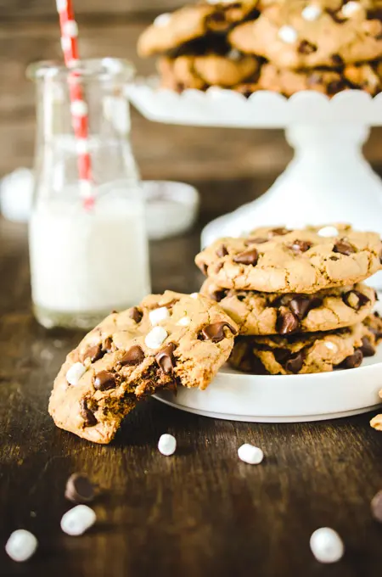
From one end to the other, the glass jar is roughly 14 cm.
Judging true size, the larger of the chocolate chip cookie @ 139,361 and the chocolate chip @ 216,331 is the chocolate chip cookie.
From the image, the width of the glass jar is estimated at 6 cm.
The mini marshmallow @ 327,545 is approximately 1 cm in width.
Relative to the camera, the chocolate chip cookie @ 139,361 sits at a depth of 44 cm.
Relative to the camera, the mini marshmallow @ 327,545 sits at a depth of 38 cm.
